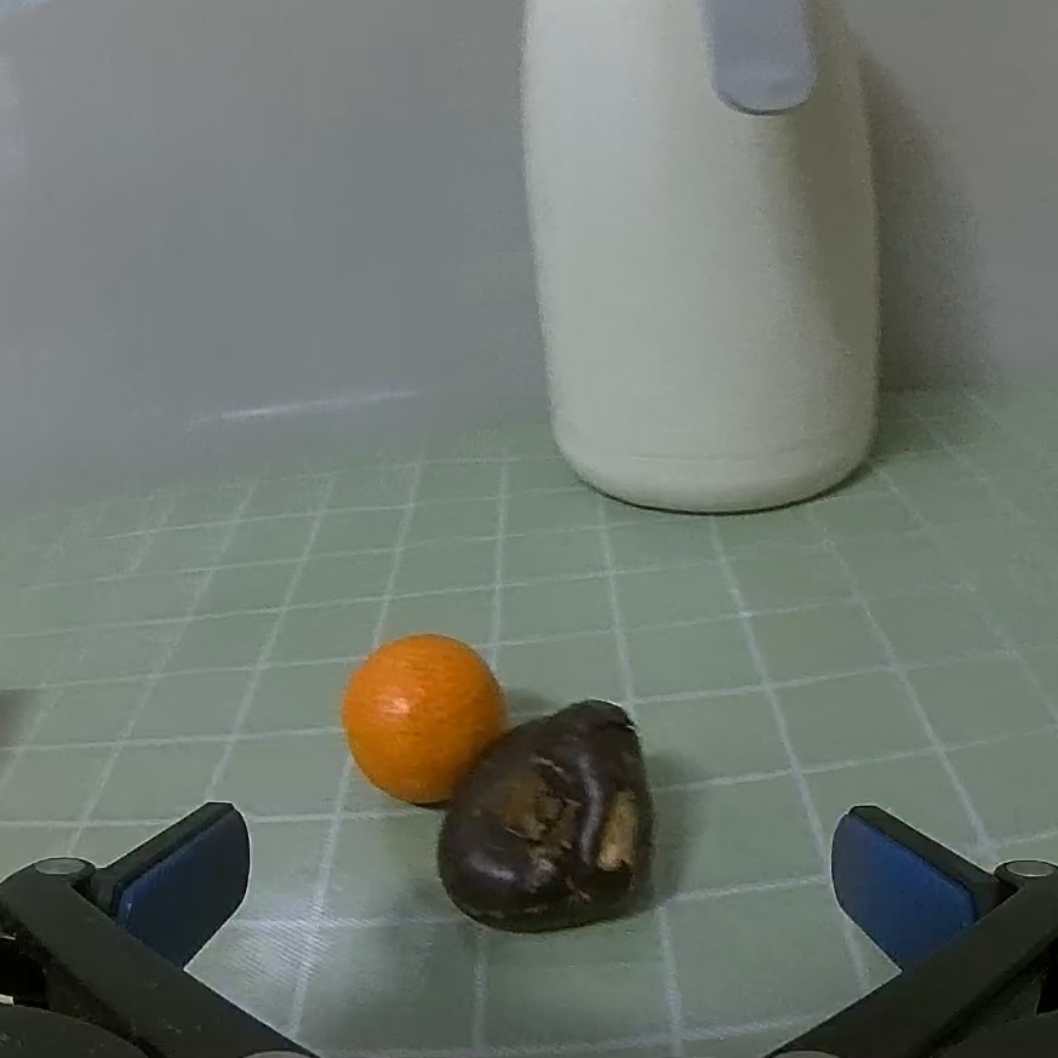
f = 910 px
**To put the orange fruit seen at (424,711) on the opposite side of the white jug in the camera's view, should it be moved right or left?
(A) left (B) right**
(B) right

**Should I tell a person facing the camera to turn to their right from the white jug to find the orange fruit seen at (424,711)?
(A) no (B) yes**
(B) yes

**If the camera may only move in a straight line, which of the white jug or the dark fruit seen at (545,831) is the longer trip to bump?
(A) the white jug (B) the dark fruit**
(A) the white jug

